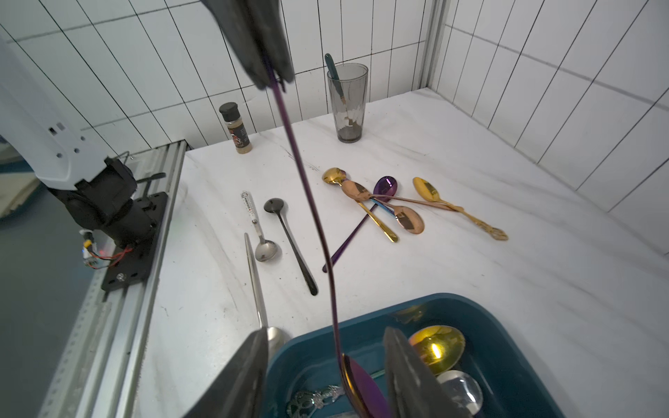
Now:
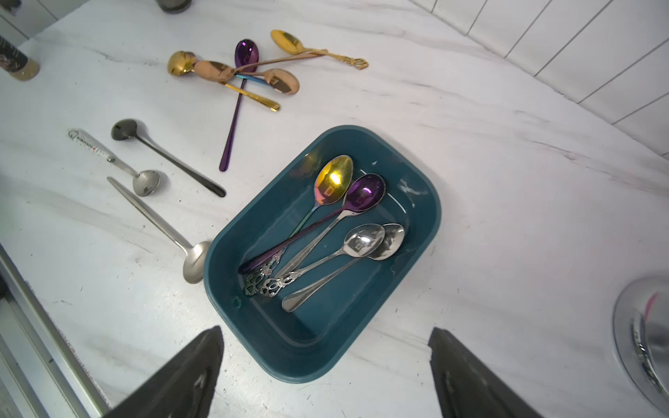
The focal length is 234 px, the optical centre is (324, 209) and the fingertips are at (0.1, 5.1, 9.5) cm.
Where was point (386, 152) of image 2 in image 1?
[510, 354]
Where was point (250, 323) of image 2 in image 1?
out of view
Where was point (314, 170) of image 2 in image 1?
[412, 319]
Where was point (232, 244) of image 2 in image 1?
[302, 352]
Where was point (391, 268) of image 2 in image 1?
out of view
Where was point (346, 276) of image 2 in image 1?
out of view
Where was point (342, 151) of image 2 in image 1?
[454, 321]
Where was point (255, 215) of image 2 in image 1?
[335, 337]
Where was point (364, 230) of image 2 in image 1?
out of view
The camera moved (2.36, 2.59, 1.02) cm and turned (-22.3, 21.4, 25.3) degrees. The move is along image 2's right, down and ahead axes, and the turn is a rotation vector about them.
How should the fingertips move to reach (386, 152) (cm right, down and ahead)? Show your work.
Same point in image 1: (510, 354)
Lens distortion: small, but non-square pixels can throw off triangulation
Depth: about 27.7 cm
Right of the camera: about 7.3 cm
Down from the camera: about -6.2 cm
From the fingertips = (right, down, depth) - fingertips = (7.3, -6.2, 27.7) - (0.1, 5.1, 9.5) = (7.2, -11.3, 18.2) cm
Between the fingers? no
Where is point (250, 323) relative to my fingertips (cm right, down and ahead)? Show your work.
Same point in image 1: out of view, so can't triangulate
Depth: about 24.4 cm
Right of the camera: about -7.7 cm
Down from the camera: about 11.1 cm
From the fingertips = (right, down, depth) - fingertips = (-7.7, 11.1, 24.4) - (0.1, 5.1, 9.5) = (-7.8, 6.0, 14.9) cm
Between the fingers? no
